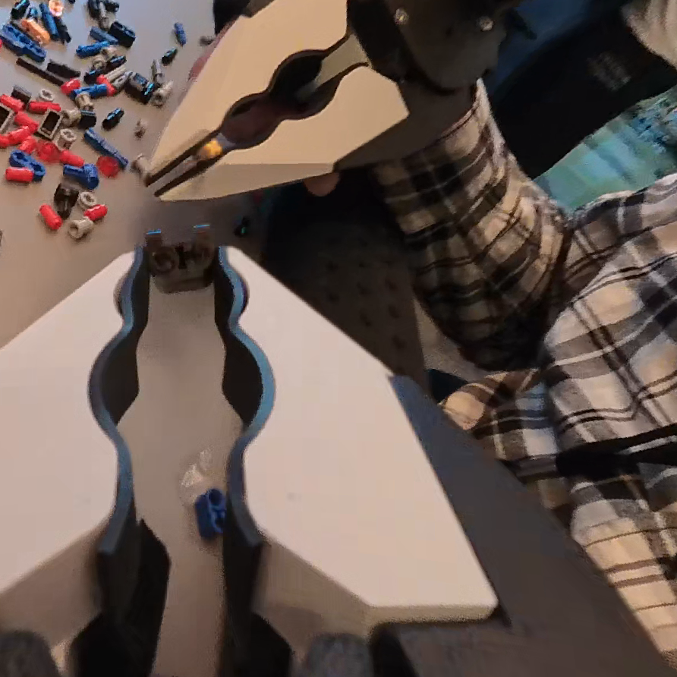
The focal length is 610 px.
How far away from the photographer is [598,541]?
0.786 feet

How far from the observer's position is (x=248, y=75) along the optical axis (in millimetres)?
202

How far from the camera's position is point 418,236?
0.402 metres

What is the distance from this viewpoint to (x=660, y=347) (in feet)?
1.033

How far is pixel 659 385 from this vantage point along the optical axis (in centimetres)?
30.1

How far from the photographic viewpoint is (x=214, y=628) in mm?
186

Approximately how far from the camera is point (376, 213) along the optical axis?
38.3 centimetres

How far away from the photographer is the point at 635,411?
29.7 centimetres

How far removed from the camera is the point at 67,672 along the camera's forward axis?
148 millimetres
